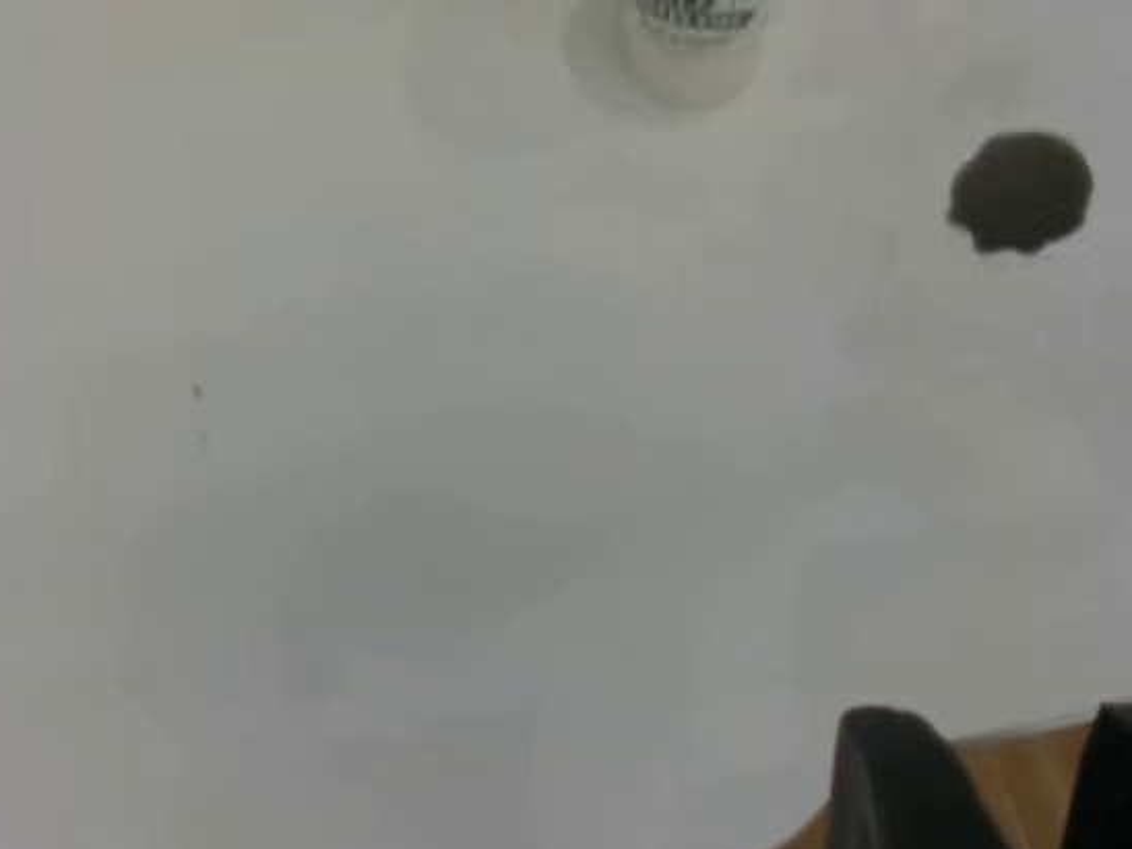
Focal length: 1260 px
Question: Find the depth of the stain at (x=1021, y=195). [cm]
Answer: 56.0 centimeters

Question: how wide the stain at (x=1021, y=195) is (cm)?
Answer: 6.0 centimeters

